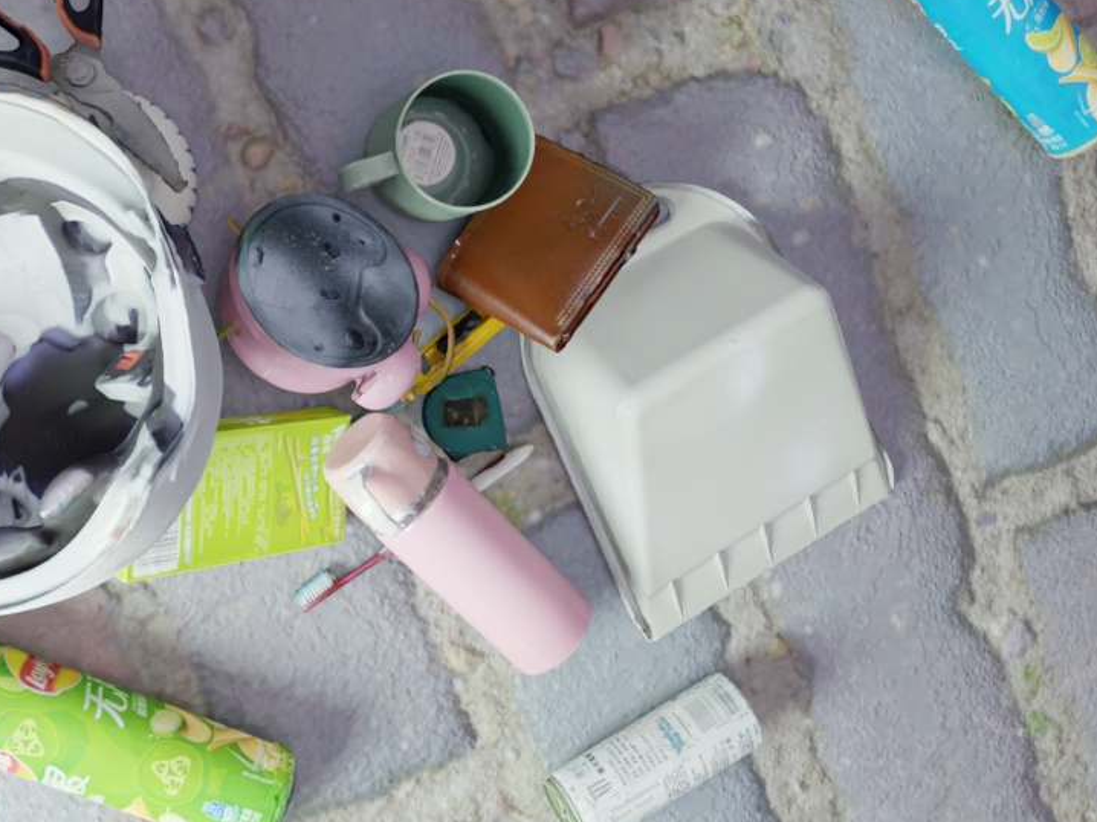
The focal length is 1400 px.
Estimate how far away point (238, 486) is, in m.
0.830
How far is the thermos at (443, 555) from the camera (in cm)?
87.5
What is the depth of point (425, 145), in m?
0.817
